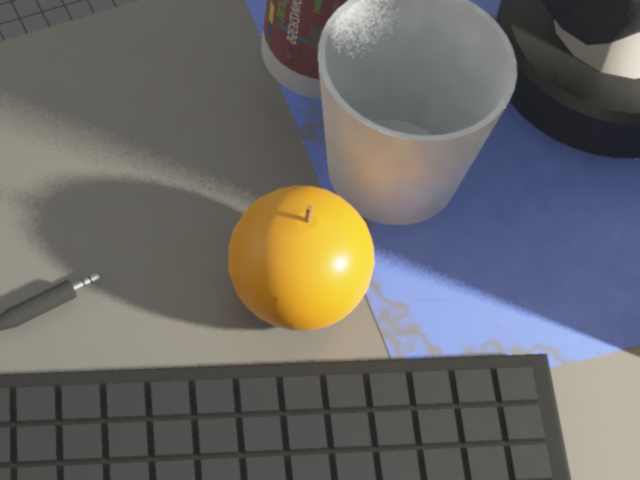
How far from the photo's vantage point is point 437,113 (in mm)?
894

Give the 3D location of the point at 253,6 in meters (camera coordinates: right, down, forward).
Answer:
(-0.034, -0.118, 0.943)

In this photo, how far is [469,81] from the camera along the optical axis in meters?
0.867

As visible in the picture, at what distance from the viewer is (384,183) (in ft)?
2.757

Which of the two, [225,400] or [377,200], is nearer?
[225,400]

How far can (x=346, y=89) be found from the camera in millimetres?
875

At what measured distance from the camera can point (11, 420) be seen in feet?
2.575

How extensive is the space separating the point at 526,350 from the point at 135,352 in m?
0.177

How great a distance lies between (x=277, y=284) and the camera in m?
0.798

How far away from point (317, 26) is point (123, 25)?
113 mm

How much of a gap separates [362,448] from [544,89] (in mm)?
208

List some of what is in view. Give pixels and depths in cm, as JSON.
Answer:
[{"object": "plug", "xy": [43, 302], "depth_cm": 82.5}]

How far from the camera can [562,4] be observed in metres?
0.861

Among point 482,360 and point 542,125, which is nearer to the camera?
point 482,360

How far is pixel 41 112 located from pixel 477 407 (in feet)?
0.842

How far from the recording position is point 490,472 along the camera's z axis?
2.593ft

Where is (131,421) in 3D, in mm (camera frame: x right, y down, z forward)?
(-80, 77, 790)

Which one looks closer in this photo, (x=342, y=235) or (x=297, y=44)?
(x=342, y=235)
